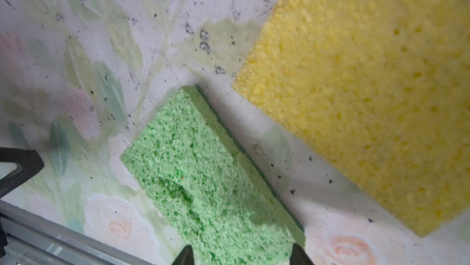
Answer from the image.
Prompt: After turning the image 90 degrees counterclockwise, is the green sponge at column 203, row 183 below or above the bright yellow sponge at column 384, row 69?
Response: below

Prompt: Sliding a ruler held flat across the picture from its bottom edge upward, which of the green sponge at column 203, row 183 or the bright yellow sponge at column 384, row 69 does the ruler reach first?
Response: the green sponge

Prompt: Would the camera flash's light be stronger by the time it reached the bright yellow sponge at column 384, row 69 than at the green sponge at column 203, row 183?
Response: yes

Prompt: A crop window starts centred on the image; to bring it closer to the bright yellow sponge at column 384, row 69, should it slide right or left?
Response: right

